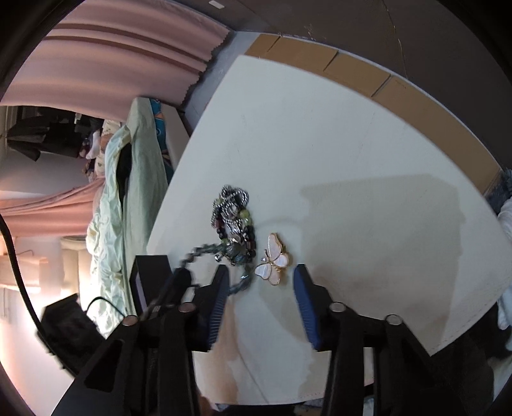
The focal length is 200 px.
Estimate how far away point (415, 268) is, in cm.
8.2
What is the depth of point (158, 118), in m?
0.98
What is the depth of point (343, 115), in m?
0.11
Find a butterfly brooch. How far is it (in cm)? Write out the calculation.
Position in the image: (274, 260)
Edge pixels: (266, 280), (282, 241)
Apparent size = √((282 - 266)² + (280 - 241)²) = 42 px
Actual size ≈ 3.4 cm
Depth = focal length × actual size / apparent size = 200 × 3.4 / 42 = 16.2 cm
